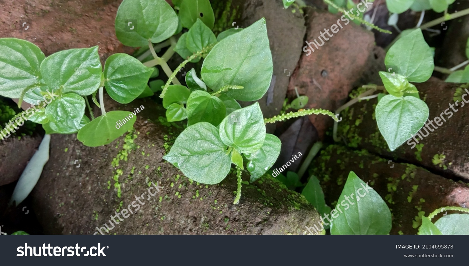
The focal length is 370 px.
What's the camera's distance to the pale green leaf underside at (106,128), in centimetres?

19 cm

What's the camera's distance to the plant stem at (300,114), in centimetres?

19 cm

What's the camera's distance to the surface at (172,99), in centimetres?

20 cm

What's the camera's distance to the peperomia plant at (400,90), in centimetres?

21 cm

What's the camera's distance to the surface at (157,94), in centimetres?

24 cm

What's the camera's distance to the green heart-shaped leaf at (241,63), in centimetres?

18 cm

